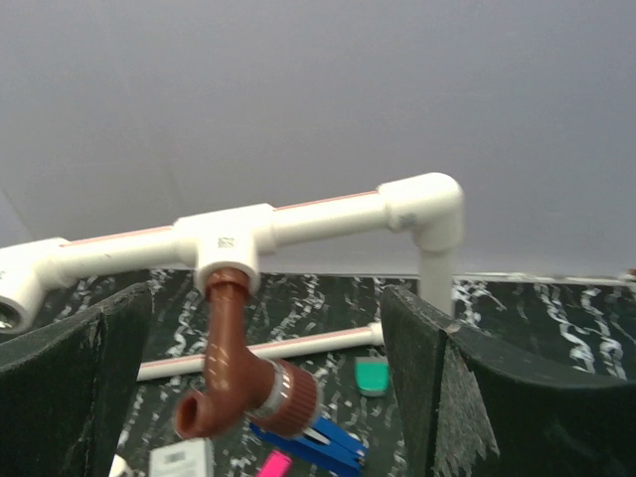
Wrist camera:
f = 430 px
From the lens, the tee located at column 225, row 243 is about 0.255m away.
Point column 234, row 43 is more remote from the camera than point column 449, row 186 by 0.328m.
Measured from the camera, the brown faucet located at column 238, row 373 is 0.206m away.
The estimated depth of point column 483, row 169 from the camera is 0.661m.
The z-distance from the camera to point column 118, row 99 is 0.687m.
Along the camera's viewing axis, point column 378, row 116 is 0.637m out.
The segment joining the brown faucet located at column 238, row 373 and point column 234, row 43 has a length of 0.533m.
